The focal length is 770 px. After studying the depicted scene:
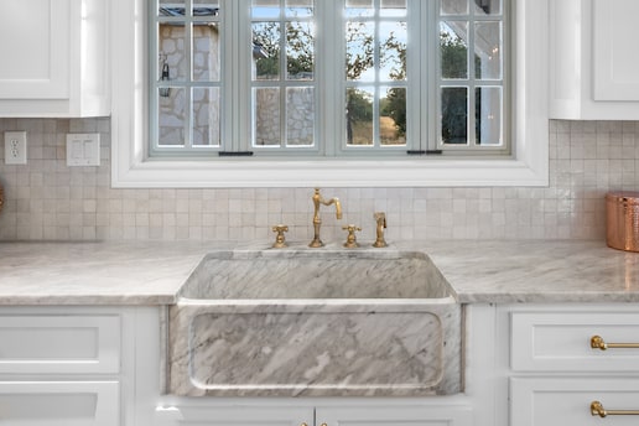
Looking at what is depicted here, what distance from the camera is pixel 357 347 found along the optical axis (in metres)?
1.89

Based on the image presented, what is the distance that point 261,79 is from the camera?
2702mm

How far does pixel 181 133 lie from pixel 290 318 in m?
1.07

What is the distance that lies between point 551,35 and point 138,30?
4.45ft

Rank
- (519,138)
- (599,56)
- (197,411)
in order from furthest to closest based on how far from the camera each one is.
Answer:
(519,138), (599,56), (197,411)

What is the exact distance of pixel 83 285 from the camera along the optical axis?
1.94 metres

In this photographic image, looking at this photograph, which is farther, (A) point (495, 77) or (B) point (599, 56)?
(A) point (495, 77)

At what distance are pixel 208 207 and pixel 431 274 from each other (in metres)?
0.78

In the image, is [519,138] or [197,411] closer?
[197,411]

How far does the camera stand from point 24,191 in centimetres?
257

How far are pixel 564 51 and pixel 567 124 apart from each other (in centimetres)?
29

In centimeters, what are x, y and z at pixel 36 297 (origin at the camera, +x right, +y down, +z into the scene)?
(-67, 20, 184)

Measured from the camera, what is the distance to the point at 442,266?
2180 millimetres

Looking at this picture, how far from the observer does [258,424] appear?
1.87 meters

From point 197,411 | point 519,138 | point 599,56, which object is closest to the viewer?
point 197,411

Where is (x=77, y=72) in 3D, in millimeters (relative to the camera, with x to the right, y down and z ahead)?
(-680, -395, 2183)

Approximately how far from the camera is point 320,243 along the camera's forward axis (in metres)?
2.48

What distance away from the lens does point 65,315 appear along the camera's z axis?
1.86 m

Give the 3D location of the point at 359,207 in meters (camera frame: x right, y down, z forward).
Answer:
(0.13, -0.02, 2.59)

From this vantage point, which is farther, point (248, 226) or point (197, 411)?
point (248, 226)

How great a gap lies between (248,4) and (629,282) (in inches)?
60.7

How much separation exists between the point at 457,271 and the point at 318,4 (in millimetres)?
1116

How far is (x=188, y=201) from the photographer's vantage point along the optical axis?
2.59 meters
